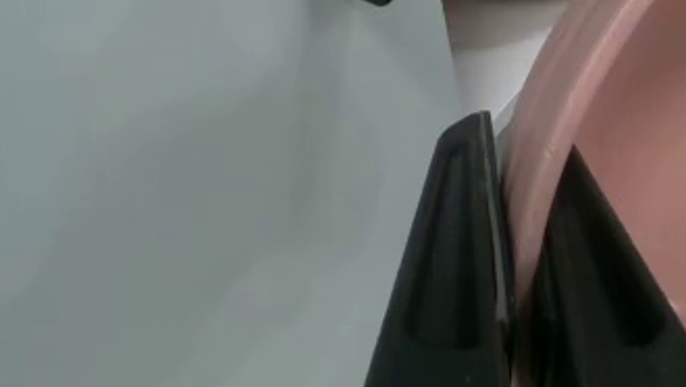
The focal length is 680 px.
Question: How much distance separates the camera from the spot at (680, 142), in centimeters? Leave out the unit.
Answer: 14.2

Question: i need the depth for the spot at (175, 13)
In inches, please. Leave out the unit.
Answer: 7.3

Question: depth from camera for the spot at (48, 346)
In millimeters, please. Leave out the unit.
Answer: 210

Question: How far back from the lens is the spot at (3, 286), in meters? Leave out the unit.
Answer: 0.188

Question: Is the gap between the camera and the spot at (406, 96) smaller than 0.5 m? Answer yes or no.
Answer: yes

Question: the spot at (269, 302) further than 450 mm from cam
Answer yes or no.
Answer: no

